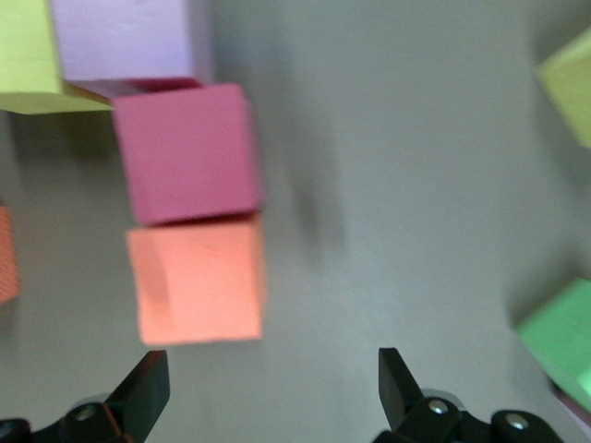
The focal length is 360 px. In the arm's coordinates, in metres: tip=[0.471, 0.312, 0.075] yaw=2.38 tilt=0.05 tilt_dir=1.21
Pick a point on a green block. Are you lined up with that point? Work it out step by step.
Green block: pixel (557, 332)
Where the gripper would land: (278, 291)
Offset right in the image ≈ 0.180 m
Offset up in the image ≈ -0.023 m
Image right, in the arm's axes = (cos(yaw), sin(yaw)) = (cos(2.38), sin(2.38)) = (-0.724, 0.690)
Image up, in the arm's axes = (-sin(yaw), cos(yaw)) = (-0.690, -0.724)
Move = offset right · image right + offset up · image up = 0.180 · (-0.724, 0.690) + (-0.023) · (-0.690, -0.724) = (-0.114, 0.141) m
Target = tip + move = (0.471, 0.312) + (-0.114, 0.141) = (0.357, 0.453) m
Distance to move = √((-0.114)² + 0.141²) = 0.181 m
Lined up (within 0.02 m)? 0.181 ≥ 0.02, so no
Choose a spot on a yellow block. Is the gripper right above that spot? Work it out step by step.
Yellow block: pixel (33, 88)
Where the gripper would land: (278, 291)
Offset right in the image ≈ -0.108 m
Offset up in the image ≈ 0.122 m
Image right, in the arm's axes = (cos(yaw), sin(yaw)) = (cos(2.38), sin(2.38)) = (-0.724, 0.690)
Image up, in the arm's axes = (-sin(yaw), cos(yaw)) = (-0.690, -0.724)
Move = offset right · image right + offset up · image up = -0.108 · (-0.724, 0.690) + 0.122 · (-0.690, -0.724) = (-0.006, -0.163) m
Target = tip + move = (0.471, 0.312) + (-0.006, -0.163) = (0.465, 0.149) m
Distance to move = √((-0.006)² + (-0.163)²) = 0.163 m
Lined up (within 0.02 m)? 0.163 ≥ 0.02, so no
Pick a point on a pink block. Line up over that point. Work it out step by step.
Pink block: pixel (186, 140)
Where the gripper would land: (278, 291)
Offset right in the image ≈ -0.039 m
Offset up in the image ≈ 0.098 m
Image right, in the arm's axes = (cos(yaw), sin(yaw)) = (cos(2.38), sin(2.38)) = (-0.724, 0.690)
Image up, in the arm's axes = (-sin(yaw), cos(yaw)) = (-0.690, -0.724)
Move = offset right · image right + offset up · image up = -0.039 · (-0.724, 0.690) + 0.098 · (-0.690, -0.724) = (-0.039, -0.098) m
Target = tip + move = (0.471, 0.312) + (-0.039, -0.098) = (0.432, 0.214) m
Distance to move = √((-0.039)² + (-0.098)²) = 0.105 m
Already lined up (within 0.02 m)? 0.105 ≥ 0.02, so no
